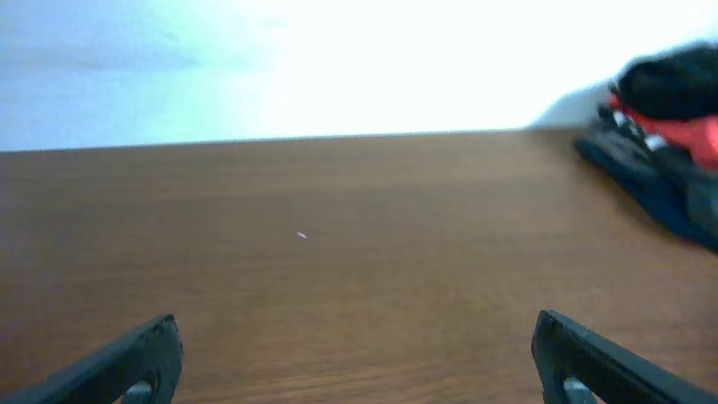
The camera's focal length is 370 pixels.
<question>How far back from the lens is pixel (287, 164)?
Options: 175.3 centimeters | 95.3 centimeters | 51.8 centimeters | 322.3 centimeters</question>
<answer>51.8 centimeters</answer>
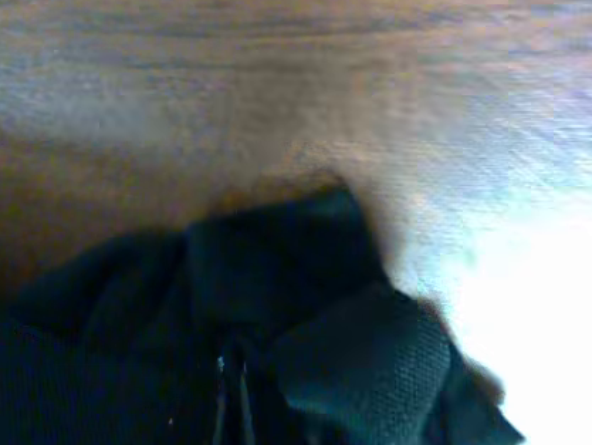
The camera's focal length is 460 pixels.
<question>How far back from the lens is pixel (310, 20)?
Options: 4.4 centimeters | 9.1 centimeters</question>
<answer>9.1 centimeters</answer>
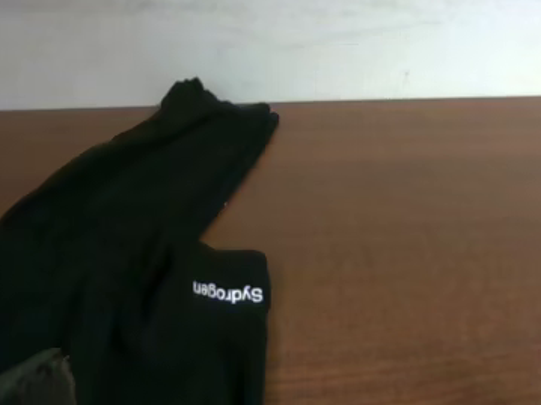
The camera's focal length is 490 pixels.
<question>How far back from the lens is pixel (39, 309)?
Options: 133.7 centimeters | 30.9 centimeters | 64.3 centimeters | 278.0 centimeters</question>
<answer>30.9 centimeters</answer>
